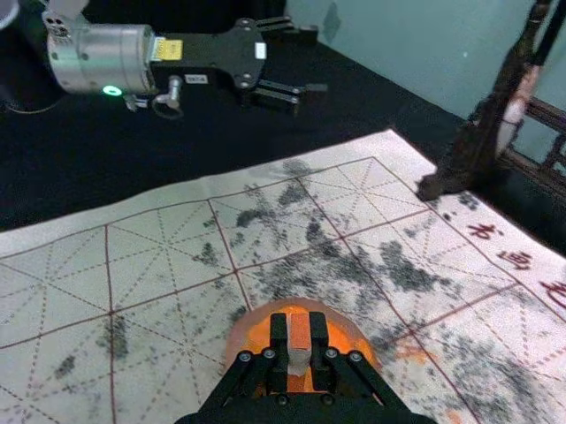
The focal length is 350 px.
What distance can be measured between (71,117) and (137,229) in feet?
0.927

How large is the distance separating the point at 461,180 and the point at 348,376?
0.270 metres

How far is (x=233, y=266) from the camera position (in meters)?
0.290

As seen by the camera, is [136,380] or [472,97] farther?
[472,97]

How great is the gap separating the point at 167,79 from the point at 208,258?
15.6cm

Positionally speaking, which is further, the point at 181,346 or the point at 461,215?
the point at 461,215

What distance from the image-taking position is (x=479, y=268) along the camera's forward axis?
279mm

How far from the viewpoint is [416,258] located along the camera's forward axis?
290 mm

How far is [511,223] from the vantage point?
1.031 feet

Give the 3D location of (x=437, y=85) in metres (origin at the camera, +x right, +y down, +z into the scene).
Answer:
(0.222, -0.181, 0.491)

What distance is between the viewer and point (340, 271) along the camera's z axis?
0.284 m

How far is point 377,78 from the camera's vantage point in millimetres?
581

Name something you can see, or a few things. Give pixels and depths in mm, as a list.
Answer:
- block [299,331]: 154 mm

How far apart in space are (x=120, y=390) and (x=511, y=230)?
33.5 centimetres

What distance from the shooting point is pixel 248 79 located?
280mm

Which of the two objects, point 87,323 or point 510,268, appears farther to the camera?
point 510,268

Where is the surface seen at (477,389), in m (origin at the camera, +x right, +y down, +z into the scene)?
(0.120, 0.108, 0.211)

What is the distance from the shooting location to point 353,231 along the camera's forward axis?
31.6cm
